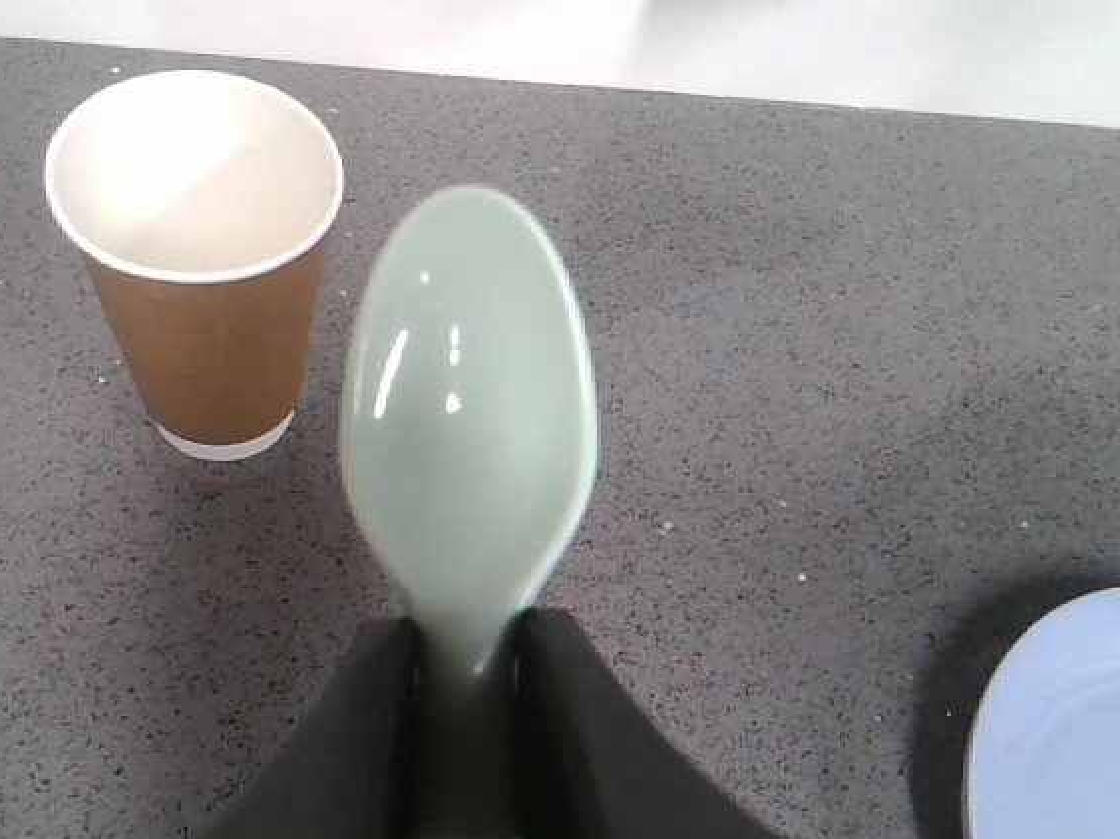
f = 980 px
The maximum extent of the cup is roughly 0.13 m.
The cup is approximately 0.08 m in width.
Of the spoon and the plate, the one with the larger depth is the plate.
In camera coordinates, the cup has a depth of 0.28 m.
